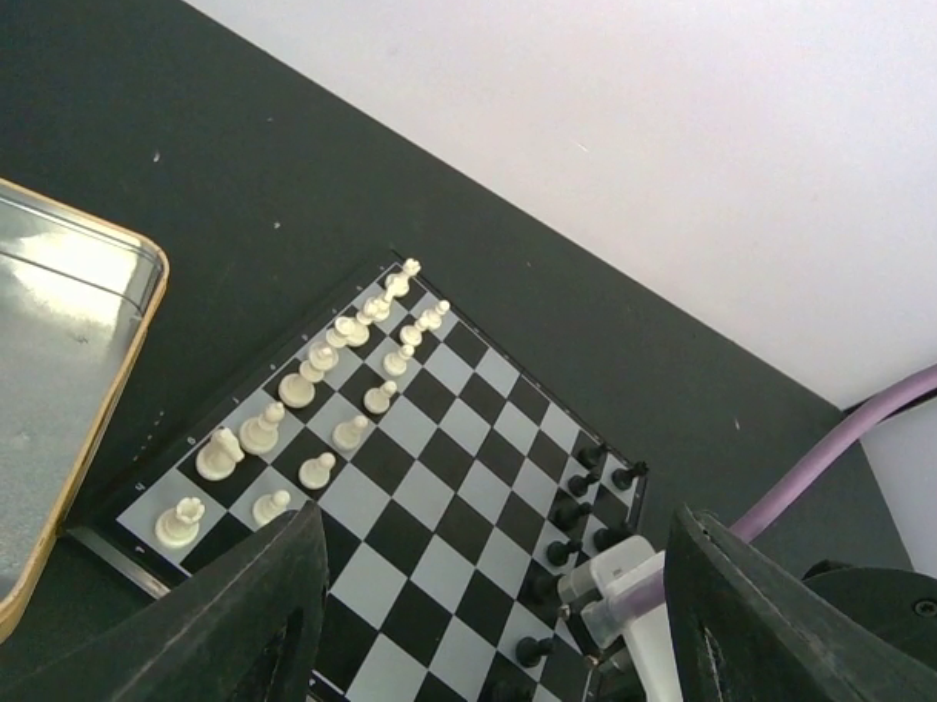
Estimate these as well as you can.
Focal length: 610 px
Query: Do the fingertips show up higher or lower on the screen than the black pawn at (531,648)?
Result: higher
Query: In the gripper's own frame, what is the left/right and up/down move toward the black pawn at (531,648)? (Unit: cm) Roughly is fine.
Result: right: 2 / down: 23
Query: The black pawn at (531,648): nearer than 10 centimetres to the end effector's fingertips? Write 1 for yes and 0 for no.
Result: 0
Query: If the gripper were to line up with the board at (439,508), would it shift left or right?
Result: left
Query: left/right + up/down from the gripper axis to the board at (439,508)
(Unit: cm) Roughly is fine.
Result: left: 4 / down: 18
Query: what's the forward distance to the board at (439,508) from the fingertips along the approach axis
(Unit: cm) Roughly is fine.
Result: 21
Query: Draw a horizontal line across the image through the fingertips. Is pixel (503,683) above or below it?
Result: below
